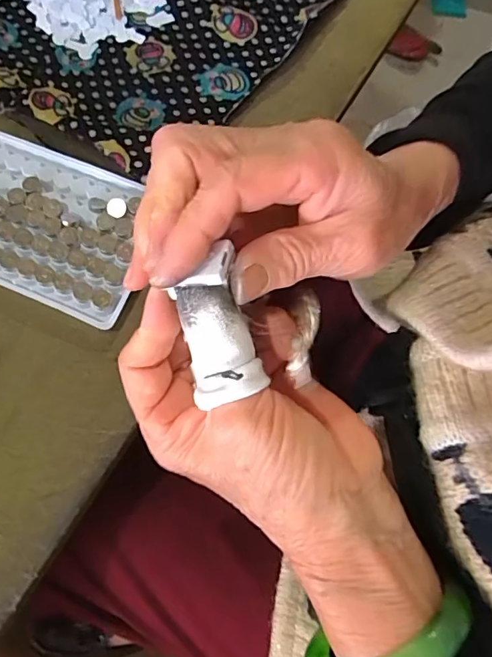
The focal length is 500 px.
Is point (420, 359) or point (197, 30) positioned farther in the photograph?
point (197, 30)

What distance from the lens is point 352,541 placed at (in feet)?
0.659

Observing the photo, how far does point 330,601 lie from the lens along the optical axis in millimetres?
203

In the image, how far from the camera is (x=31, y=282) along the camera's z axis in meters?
0.268

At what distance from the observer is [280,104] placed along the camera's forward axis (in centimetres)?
34.8

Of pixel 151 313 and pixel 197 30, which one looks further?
pixel 197 30

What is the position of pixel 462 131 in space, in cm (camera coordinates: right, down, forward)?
(10.3, -10.0, 27.2)

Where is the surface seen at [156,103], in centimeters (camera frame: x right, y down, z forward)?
(-6.5, -15.1, 32.4)

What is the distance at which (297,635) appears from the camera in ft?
0.920

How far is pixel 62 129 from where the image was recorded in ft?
0.992

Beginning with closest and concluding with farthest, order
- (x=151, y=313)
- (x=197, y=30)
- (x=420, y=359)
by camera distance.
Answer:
(x=151, y=313)
(x=420, y=359)
(x=197, y=30)

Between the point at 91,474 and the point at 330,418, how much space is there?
0.121m

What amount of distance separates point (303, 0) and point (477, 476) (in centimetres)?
34.3

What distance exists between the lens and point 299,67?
361mm

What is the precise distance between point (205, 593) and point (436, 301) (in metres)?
0.200

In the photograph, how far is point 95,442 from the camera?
25.0 cm

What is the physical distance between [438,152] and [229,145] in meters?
0.108

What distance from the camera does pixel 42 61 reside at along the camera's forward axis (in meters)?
0.319

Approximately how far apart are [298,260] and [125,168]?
0.153m

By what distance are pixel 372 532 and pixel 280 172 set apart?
140 millimetres

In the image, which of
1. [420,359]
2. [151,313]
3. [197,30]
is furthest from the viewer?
[197,30]

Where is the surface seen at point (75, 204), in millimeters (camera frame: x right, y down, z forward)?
(-108, -76, 288)
